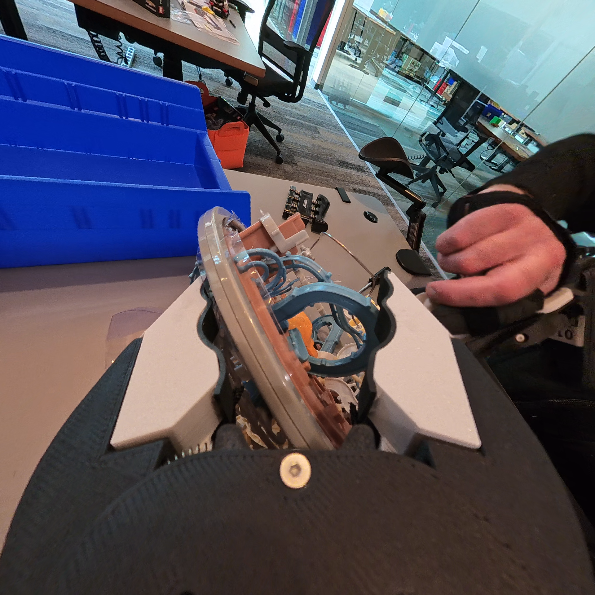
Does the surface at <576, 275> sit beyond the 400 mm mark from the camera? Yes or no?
No.
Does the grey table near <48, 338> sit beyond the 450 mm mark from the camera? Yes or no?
No.
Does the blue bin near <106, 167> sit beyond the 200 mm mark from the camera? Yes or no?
Yes.
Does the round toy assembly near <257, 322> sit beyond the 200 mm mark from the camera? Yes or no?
No.
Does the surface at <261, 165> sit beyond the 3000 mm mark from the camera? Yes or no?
No.
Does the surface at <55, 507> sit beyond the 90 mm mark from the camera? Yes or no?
No.
